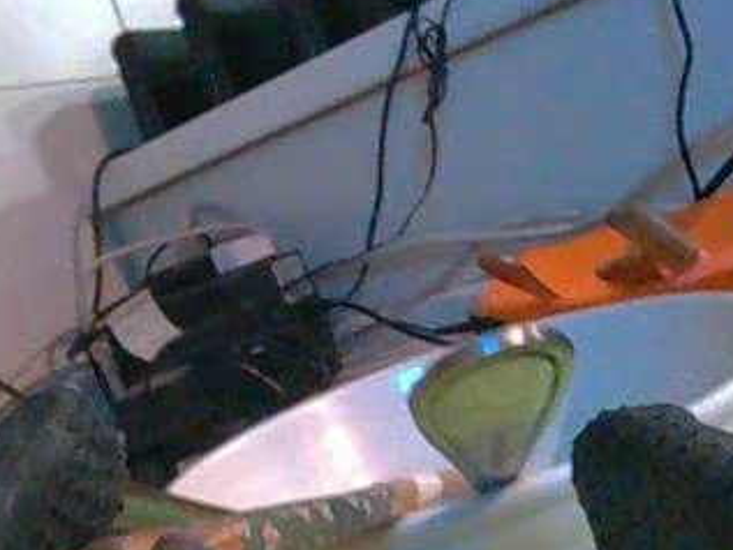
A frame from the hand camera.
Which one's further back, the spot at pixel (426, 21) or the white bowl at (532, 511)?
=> spot at pixel (426, 21)
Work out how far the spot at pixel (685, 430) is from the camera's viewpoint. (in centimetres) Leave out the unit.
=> 9.3
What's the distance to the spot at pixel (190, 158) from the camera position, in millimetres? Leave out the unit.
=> 806
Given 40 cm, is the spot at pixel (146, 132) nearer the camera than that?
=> nope
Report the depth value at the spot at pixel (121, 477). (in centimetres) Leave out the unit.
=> 10.4
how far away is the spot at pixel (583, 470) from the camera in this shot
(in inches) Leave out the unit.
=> 4.5
